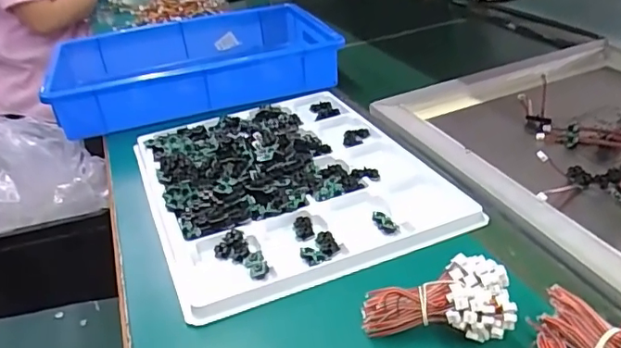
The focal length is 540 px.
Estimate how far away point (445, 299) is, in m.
0.366
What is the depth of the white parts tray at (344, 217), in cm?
59.4
